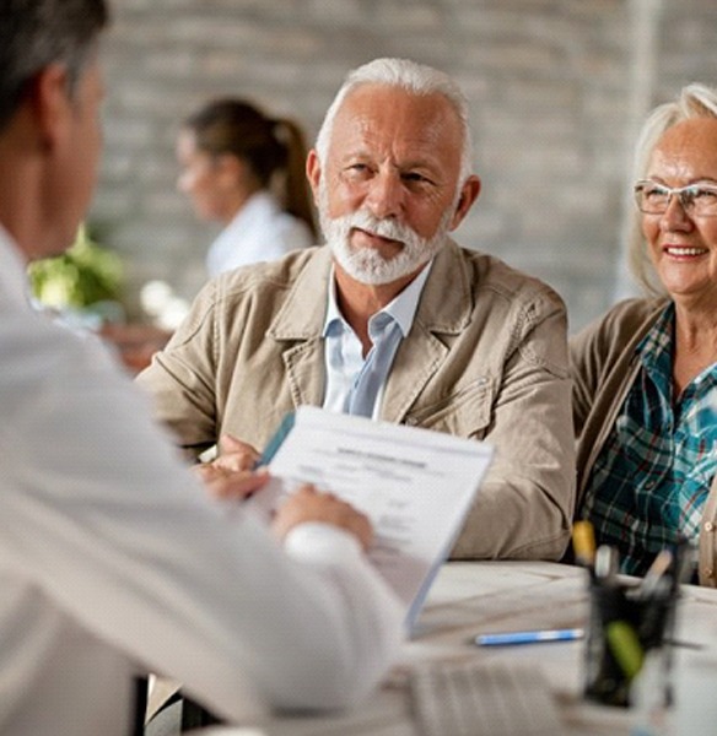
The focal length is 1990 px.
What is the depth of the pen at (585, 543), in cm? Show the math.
Opposite edges: (582, 520), (586, 566)
Actual size parallel to the image plane ≈ 3.9 cm
Size in the image = √((586 - 582)² + (566 - 520)²) = 46 px
Depth = focal length · actual size / size in the image = 1990 · 3.9 / 46 = 168.7 cm
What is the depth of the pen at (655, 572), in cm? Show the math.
Opposite edges: (669, 550), (642, 594)
Actual size parallel to the image plane ≈ 4.3 cm
Size in the image = √((669 - 642)² + (594 - 550)²) = 52 px
Depth = focal length · actual size / size in the image = 1990 · 4.3 / 52 = 164.6 cm
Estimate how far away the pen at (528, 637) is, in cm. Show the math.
Opposite edges: (473, 641), (584, 634)
Actual size parallel to the image plane ≈ 10.1 cm
Size in the image = √((584 - 473)² + (641 - 634)²) = 111 px
Depth = focal length · actual size / size in the image = 1990 · 10.1 / 111 = 181.1 cm
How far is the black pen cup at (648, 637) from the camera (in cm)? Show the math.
Opposite edges: (616, 580), (617, 707)
Actual size parallel to the image plane ≈ 10.3 cm
Size in the image = √((617 - 616)² + (707 - 580)²) = 127 px
Depth = focal length · actual size / size in the image = 1990 · 10.3 / 127 = 161.4 cm
